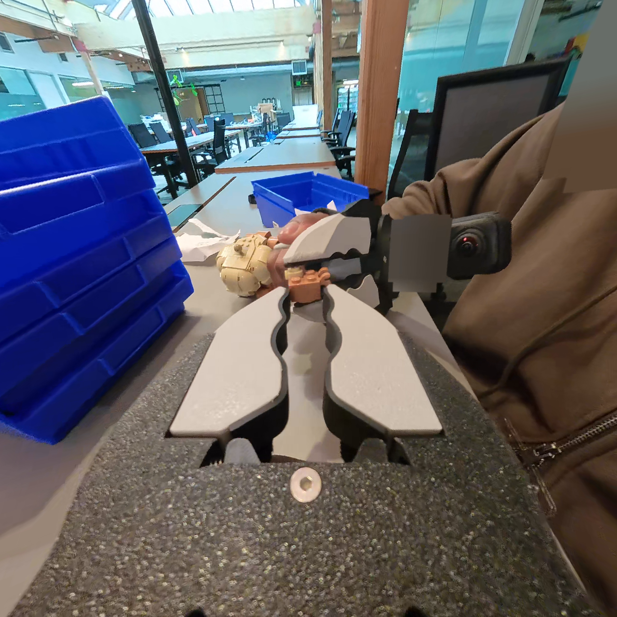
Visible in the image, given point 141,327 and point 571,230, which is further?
point 141,327

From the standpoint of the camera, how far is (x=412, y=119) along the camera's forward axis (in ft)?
4.51

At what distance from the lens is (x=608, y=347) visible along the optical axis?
17.8cm

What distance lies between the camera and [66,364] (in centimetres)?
20.6

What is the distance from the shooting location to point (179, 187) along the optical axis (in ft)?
13.23

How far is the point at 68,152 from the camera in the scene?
0.26m

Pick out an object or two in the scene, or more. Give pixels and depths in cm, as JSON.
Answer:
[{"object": "brown sleeve", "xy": [467, 200], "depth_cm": 33.7}, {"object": "rounded tan lego model", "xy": [243, 265], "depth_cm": 31.2}, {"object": "grey worktop", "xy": [207, 300], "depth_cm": 37.2}, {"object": "reddish-brown lego brick", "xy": [305, 283], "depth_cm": 13.1}, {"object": "open blue bin", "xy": [300, 197], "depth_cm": 85.1}]

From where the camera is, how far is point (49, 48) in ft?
16.21

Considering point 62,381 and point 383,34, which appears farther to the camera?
point 383,34

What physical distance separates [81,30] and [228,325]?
8.17 m

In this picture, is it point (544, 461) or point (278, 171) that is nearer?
point (544, 461)

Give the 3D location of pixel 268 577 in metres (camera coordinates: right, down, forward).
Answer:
(-0.006, 0.041, 0.039)

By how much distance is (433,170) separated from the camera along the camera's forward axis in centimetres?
73.0

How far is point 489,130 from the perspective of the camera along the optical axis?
2.074 feet

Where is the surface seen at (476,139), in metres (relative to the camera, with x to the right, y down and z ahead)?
(0.425, -0.426, 0.654)

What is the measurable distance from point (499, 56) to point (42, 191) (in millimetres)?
3428

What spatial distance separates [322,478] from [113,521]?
40 millimetres

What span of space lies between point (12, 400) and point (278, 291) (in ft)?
0.68
